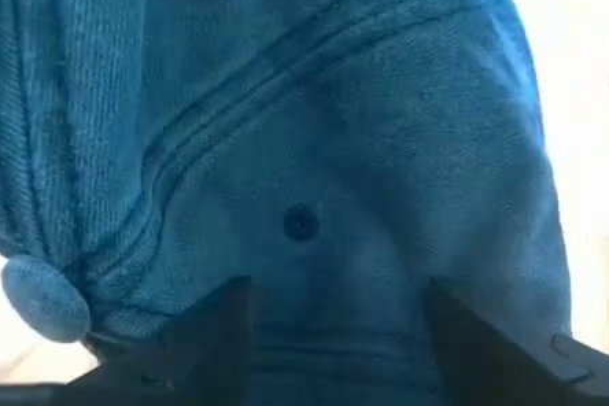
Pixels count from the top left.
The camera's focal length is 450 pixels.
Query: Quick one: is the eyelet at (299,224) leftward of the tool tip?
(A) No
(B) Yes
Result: B
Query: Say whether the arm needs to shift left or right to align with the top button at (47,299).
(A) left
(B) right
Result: A
